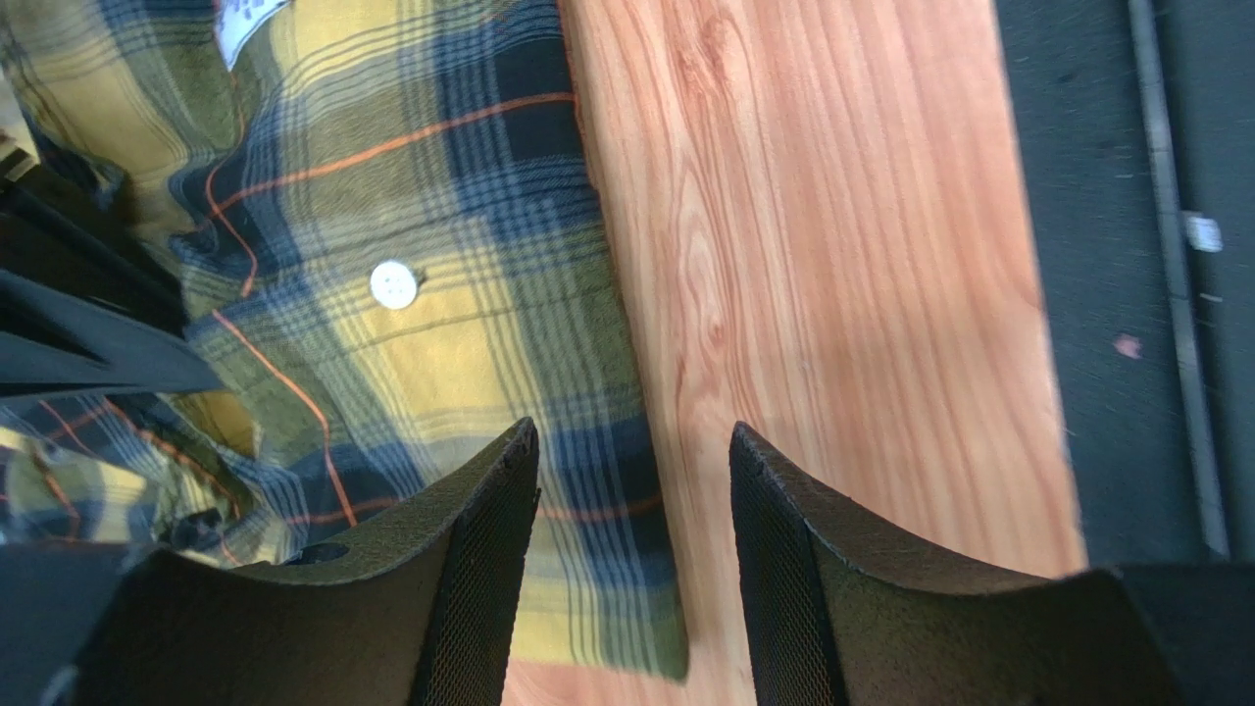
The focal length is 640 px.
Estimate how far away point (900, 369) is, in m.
0.15
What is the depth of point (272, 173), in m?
0.18
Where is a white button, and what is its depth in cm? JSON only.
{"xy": [393, 282], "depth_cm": 17.3}
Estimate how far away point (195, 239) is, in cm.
21.2
